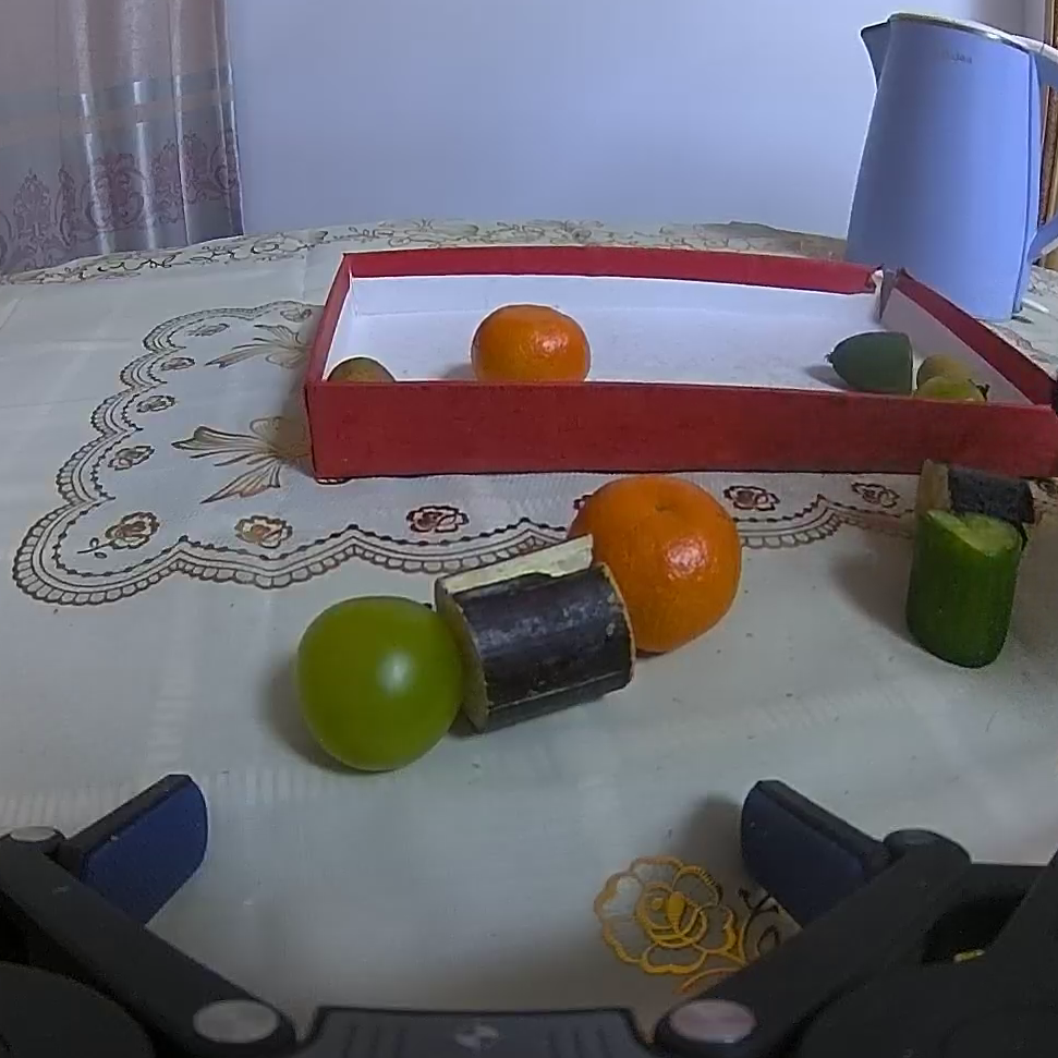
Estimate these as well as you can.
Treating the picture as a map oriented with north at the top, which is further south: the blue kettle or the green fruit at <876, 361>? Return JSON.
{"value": "the green fruit"}
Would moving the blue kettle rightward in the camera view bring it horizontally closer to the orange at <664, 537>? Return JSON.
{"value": "no"}
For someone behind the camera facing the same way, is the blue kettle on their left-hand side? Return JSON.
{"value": "no"}
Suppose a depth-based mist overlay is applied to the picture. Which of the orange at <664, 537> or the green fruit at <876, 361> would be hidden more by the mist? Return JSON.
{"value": "the green fruit"}
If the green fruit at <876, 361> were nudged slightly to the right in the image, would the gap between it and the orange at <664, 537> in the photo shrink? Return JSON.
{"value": "no"}
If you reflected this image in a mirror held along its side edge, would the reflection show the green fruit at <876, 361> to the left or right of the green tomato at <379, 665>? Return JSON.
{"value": "left"}
